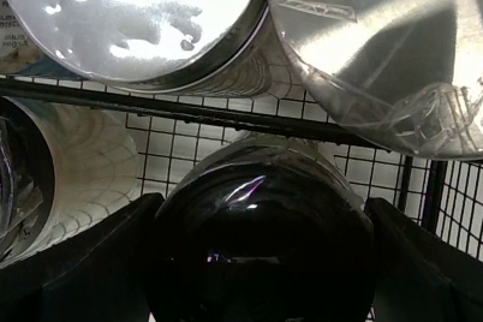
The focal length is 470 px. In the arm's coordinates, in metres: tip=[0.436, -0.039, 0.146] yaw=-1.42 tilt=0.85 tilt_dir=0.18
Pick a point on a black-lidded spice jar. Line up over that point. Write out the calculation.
Black-lidded spice jar: pixel (260, 254)
Going straight down, the gripper lands at: (264, 206)
Gap right in the picture ~ 0.001 m
Gap up in the picture ~ -0.004 m
Picture right, in the arm's axes = (cos(yaw), sin(yaw)) = (cos(-1.42), sin(-1.42)) = (0.150, -0.989)
Picture up, in the arm's axes = (-sin(yaw), cos(yaw)) = (0.989, 0.150)
Move = gap right * picture right + gap up * picture up = 0.001 * (0.150, -0.989) + (-0.004) * (0.989, 0.150) = (-0.004, -0.002) m
New position = tip + move = (0.436, -0.039) + (-0.004, -0.002) = (0.432, -0.041) m
Length of the move = sqrt((-0.004)**2 + (-0.002)**2) = 0.004 m
Lined up before moving (within 0.02 m)? 0.004 < 0.02, so yes
